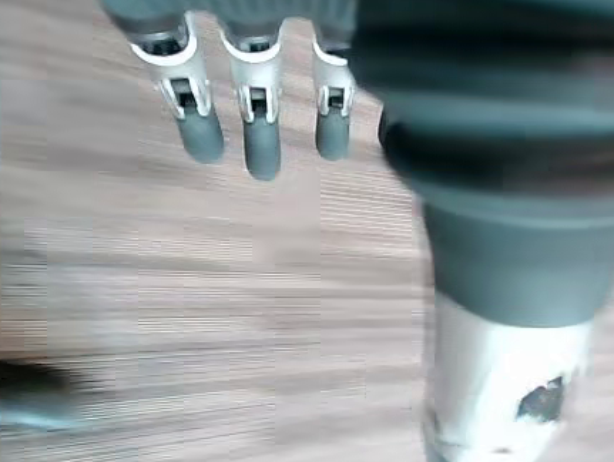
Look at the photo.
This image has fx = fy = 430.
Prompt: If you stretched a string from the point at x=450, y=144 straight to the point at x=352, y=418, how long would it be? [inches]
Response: The Euclidean distance from the point at x=450, y=144 to the point at x=352, y=418 measures 26.0 inches.

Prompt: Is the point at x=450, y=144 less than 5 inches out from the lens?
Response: yes

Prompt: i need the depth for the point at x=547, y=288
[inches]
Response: In this image, the depth of the point at x=547, y=288 is roughly 2.6 inches.

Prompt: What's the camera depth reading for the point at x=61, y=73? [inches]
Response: The picture puts the point at x=61, y=73 at a depth of 19.9 inches.

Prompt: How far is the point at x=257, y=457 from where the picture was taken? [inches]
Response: By my estimate, the point at x=257, y=457 is 23.2 inches from the camera.

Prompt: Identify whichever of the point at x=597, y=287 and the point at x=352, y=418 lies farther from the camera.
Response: Seen from the camera, of the point at x=597, y=287 and the point at x=352, y=418 the further one is the point at x=352, y=418.

